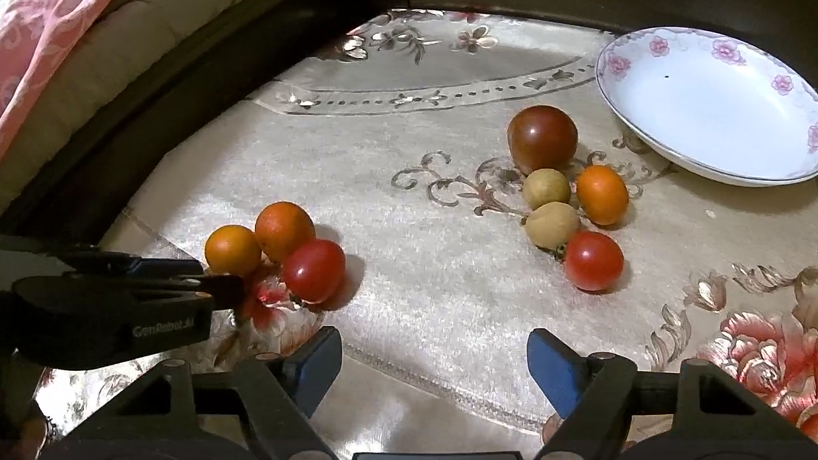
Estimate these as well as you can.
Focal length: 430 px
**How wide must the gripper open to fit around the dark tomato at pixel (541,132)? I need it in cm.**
Close to 4.1 centimeters.

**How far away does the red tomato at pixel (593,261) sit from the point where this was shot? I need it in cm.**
18.9 centimeters.

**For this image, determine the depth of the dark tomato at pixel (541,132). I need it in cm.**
The depth is 23.1 centimeters.

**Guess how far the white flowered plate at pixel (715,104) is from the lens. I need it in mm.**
About 266 millimeters.

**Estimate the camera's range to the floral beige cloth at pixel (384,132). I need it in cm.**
The camera is 30.1 centimeters from the floral beige cloth at pixel (384,132).

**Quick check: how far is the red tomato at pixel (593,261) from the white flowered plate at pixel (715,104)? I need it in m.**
It's about 0.191 meters.

